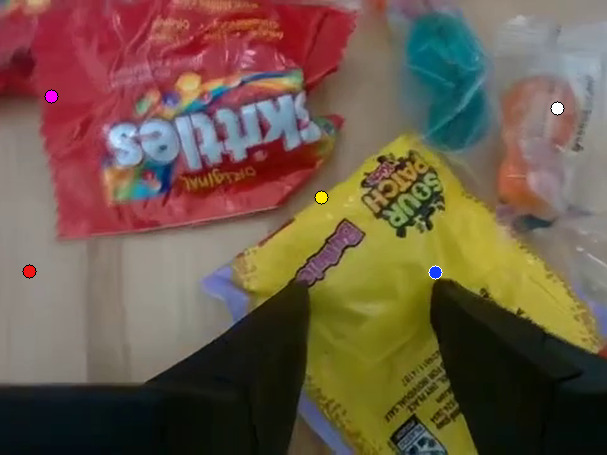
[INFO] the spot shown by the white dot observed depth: 4.5 inches
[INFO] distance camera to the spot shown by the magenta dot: 4.2 inches
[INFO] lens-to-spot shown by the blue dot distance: 3.9 inches
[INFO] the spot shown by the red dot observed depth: 4.2 inches
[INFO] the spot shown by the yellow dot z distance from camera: 4.1 inches
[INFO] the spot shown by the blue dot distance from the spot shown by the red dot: 3.9 inches
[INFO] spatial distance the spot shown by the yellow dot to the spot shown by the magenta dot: 2.8 inches
